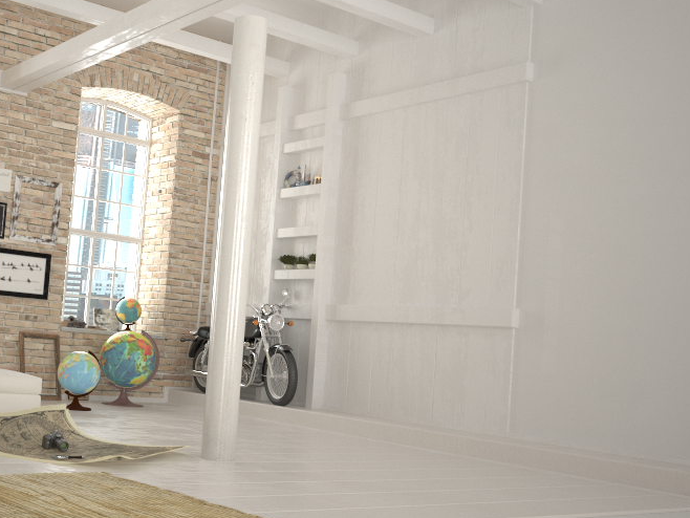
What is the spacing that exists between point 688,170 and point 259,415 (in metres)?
4.88

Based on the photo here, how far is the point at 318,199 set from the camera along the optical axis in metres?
10.8

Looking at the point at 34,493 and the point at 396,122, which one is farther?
the point at 396,122

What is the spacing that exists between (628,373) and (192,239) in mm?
5827

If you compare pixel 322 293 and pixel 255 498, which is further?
pixel 322 293

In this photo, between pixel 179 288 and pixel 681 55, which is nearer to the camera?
pixel 681 55

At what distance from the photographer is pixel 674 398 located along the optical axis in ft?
25.3

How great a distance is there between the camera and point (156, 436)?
24.4ft

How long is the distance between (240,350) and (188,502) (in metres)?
2.00

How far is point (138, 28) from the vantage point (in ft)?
26.5

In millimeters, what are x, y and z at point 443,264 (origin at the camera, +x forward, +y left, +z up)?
(9447, -926, -59)

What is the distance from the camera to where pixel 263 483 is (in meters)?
5.45

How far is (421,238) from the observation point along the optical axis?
31.8 ft

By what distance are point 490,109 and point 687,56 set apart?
1.81 meters

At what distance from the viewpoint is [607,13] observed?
8557 mm

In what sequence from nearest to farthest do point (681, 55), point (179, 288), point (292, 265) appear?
point (681, 55)
point (292, 265)
point (179, 288)

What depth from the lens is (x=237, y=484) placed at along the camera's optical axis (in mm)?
5299

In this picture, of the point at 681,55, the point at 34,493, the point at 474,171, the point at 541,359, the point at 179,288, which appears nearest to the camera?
the point at 34,493

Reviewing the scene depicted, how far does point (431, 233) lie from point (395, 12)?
7.23 ft

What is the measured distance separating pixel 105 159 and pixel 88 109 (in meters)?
0.68

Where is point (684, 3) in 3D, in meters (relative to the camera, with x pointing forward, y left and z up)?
(8.09, -2.62, 2.01)

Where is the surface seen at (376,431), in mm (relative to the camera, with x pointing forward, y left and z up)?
(9021, -291, -1631)

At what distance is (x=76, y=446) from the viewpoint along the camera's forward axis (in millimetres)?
6239
